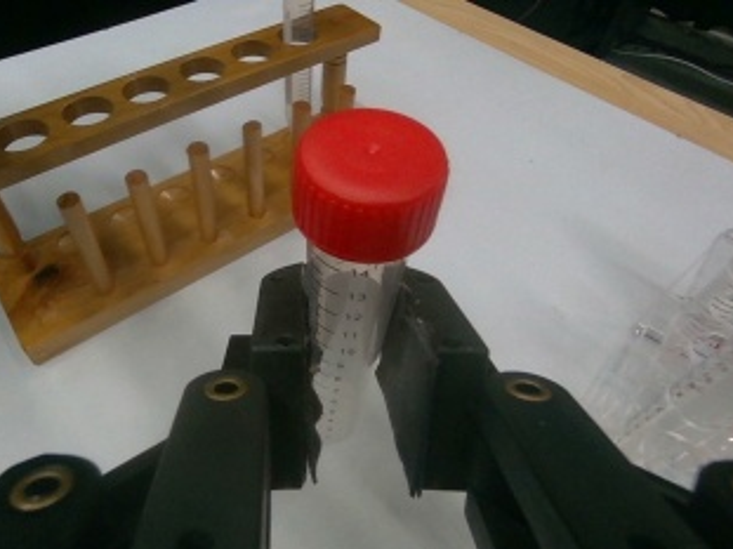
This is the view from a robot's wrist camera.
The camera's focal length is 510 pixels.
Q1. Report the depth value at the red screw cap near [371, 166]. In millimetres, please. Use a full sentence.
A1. Along the camera's viewing axis, the red screw cap near [371, 166] is 53 millimetres out.

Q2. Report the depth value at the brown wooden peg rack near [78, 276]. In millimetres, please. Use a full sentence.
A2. Along the camera's viewing axis, the brown wooden peg rack near [78, 276] is 260 millimetres out.

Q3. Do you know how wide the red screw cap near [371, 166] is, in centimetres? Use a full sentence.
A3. The width of the red screw cap near [371, 166] is 1.5 centimetres.

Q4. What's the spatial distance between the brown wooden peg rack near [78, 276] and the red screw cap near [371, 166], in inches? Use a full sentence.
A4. As the crow flies, the brown wooden peg rack near [78, 276] to the red screw cap near [371, 166] is 9.4 inches.

